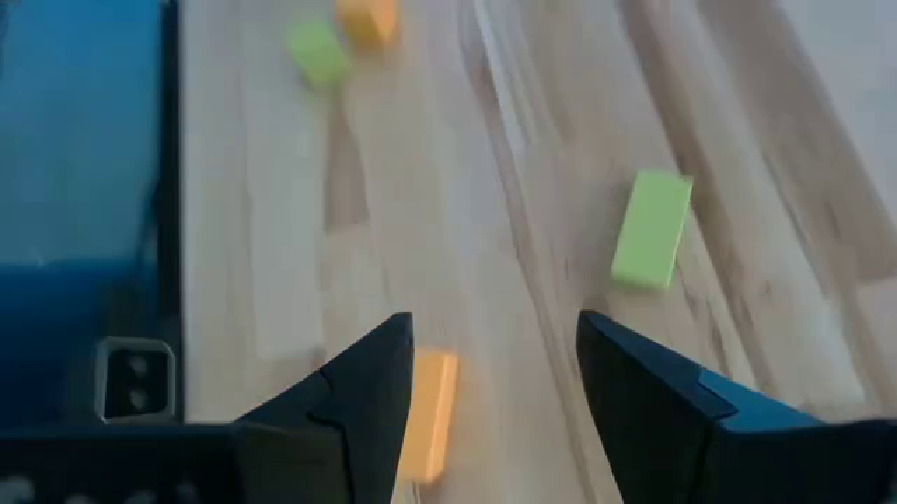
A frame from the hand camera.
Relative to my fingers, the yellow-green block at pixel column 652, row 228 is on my right.
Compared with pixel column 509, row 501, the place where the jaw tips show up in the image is higher.
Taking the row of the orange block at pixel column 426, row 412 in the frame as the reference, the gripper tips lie above it.
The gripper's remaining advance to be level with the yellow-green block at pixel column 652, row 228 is 5 inches.
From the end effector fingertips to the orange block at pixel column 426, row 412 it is 5 inches.
